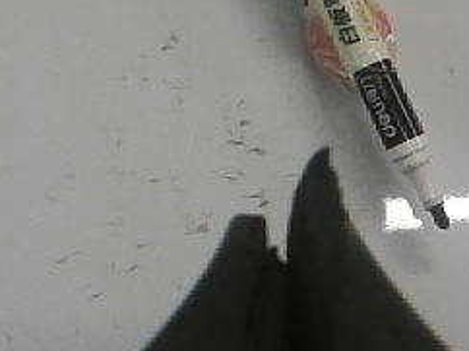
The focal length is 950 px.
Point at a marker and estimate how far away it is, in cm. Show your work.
Pixel: (351, 39)
Endpoints: (320, 63), (391, 27)
Span in the image = sqrt((391 - 320)**2 + (63 - 27)**2) = 80 px
Actual span ~ 2.8 cm
Distance from the camera = focal length * actual span / span in the image = 950 * 2.8 / 80 = 33.2 cm
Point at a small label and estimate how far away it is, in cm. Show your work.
Pixel: (390, 107)
Endpoints: (368, 65), (405, 140)
Span in the image = sqrt((405 - 368)**2 + (140 - 65)**2) = 84 px
Actual span ~ 2.7 cm
Distance from the camera = focal length * actual span / span in the image = 950 * 2.7 / 84 = 30.5 cm
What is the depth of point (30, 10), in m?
0.348
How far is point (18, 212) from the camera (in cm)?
33.3
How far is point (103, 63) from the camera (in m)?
0.344
